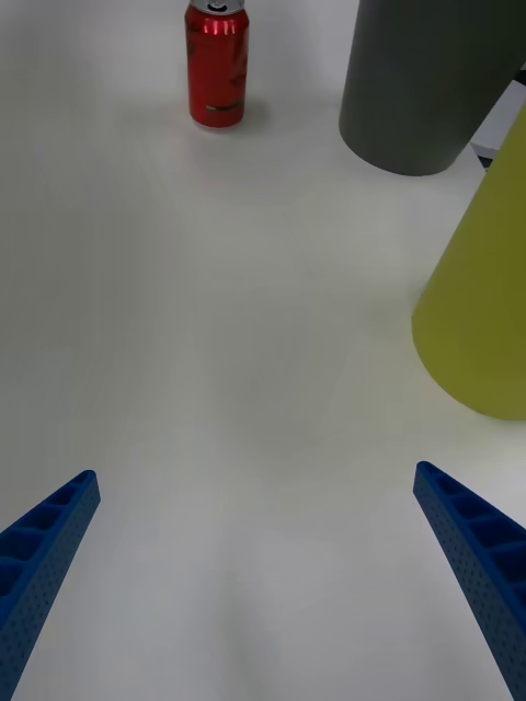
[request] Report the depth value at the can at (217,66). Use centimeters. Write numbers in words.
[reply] Forty-four centimetres
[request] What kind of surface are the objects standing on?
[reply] A smooth white surface
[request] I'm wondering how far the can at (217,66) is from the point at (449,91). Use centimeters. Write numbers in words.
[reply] Twenty-three centimetres
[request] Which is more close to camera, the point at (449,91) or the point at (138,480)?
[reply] The point at (138,480)
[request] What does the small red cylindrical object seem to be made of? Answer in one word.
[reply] Metal
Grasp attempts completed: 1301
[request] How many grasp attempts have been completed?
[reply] 1301 grasp attempts have been completed.
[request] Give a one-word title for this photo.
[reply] Tabletop
